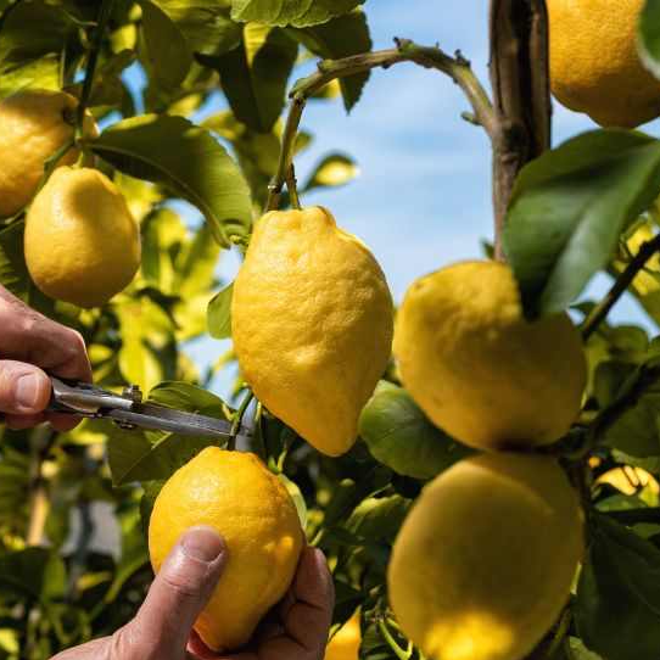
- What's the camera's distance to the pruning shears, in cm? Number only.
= 105.5
